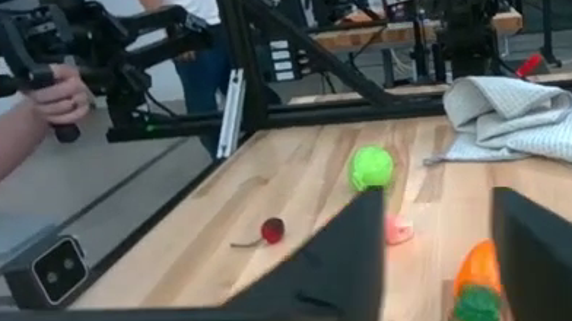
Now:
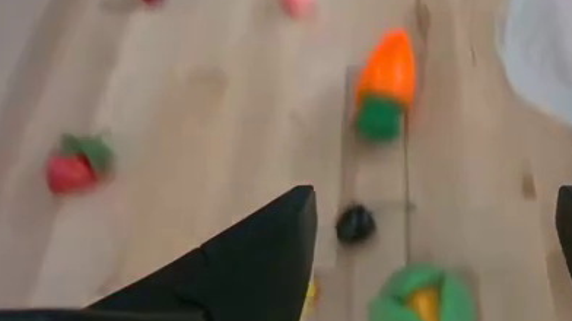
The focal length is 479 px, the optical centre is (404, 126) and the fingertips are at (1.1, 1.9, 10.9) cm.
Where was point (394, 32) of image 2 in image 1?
[484, 241]
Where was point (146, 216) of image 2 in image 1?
out of view
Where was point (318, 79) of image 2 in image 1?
[416, 292]
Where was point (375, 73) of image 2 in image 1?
[471, 268]
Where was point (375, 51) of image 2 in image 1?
[468, 254]
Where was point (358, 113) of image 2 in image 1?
[455, 306]
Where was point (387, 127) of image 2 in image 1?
[485, 311]
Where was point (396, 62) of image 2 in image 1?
[488, 260]
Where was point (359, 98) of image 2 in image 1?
[456, 293]
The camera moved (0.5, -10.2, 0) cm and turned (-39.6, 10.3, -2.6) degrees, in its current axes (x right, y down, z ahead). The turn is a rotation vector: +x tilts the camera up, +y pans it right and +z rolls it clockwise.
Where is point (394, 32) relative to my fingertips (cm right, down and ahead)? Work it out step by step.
Same point in image 1: (484, 241)
Lens distortion: small
Corrected for the turn = (484, 241) rotated by (39.6, -10.3, 2.6) degrees = (399, -107)
Disparity in y = -107 - 32 = -139 px
Pixels from centre = -107 - 126 = -233 px
Depth = (focal length * move down - pixels from centre * move ahead) / disparity = (479 * (-10.2) - (-233) * 0) / (-139) = (-4885.8 - 0) / (-139) = -4885.8 / (-139) = 35.1 cm
Right of the camera = (x - centre x) * depth / focal length = (394 - 404) * 35.1 / 479 = -0.7 cm
Down from the camera = (y - centre y) * depth / focal length = (32 - 126) * 35.1 / 479 = -6.9 cm
Offset = (right, down, depth) - fingertips = (-0.7, -6.9, 35.1) - (1.1, 1.9, 10.9) = (-1.8, -8.8, 24.2) cm
Would closing now pinch that exact spot? no
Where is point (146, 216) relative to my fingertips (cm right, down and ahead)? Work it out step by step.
Same point in image 1: out of view, so can't triangulate
Estimated depth ~ 30.3 cm
Right of the camera = (x - centre x) * depth / focal length = (146 - 404) * 30.3 / 479 = -16.3 cm
Down from the camera = (y - centre y) * depth / focal length = (216 - 126) * 30.3 / 479 = 5.7 cm
Offset = (right, down, depth) - fingertips = (-16.3, 5.7, 30.3) - (1.1, 1.9, 10.9) = (-17.4, 3.8, 19.4) cm
Would closing now pinch that exact spot? no
